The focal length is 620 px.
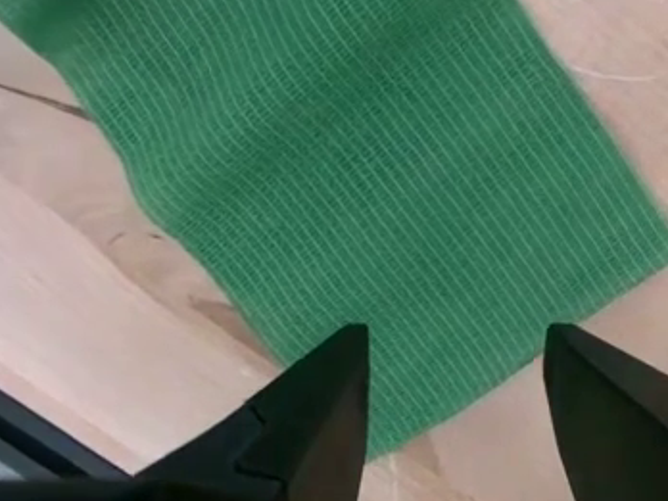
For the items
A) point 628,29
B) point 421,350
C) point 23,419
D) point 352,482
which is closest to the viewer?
point 352,482

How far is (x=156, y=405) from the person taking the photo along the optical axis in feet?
0.58

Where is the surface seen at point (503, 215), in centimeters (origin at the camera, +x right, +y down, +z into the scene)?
(4.2, -0.8, 14.9)

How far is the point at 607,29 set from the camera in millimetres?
137

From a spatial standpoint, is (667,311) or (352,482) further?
(667,311)

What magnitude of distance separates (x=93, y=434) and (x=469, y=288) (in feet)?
0.37

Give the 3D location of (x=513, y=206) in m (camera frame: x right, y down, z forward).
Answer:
(0.044, -0.011, 0.148)

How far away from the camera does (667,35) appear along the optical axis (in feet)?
0.44

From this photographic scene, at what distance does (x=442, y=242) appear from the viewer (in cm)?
15.3

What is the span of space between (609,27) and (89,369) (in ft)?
0.52

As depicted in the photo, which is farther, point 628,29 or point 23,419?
point 23,419

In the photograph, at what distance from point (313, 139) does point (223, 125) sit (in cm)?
2.2

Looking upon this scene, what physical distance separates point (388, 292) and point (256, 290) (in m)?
0.03

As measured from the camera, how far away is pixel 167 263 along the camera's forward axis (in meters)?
0.17

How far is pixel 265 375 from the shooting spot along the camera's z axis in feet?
0.56

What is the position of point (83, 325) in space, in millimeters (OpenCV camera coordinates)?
(-66, 20, 175)

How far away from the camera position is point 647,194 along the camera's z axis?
0.14 metres

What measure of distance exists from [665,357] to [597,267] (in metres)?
0.03

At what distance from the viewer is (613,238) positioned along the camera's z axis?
0.483ft

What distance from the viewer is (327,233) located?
6.15 inches

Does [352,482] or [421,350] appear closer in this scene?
[352,482]

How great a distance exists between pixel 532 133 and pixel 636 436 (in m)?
0.09

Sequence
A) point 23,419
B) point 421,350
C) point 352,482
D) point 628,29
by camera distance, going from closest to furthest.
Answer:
point 352,482, point 628,29, point 421,350, point 23,419
